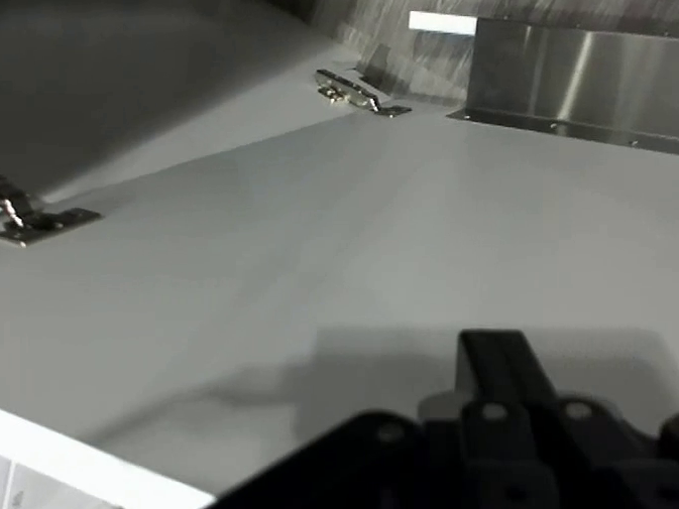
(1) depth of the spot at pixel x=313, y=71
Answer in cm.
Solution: 85.7 cm, roughly.
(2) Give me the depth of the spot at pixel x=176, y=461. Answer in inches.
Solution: Depth: 8.7 in.
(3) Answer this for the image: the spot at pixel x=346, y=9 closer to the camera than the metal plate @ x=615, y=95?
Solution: No
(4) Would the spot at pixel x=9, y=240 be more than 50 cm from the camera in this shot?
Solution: No
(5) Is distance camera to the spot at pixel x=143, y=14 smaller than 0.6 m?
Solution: No
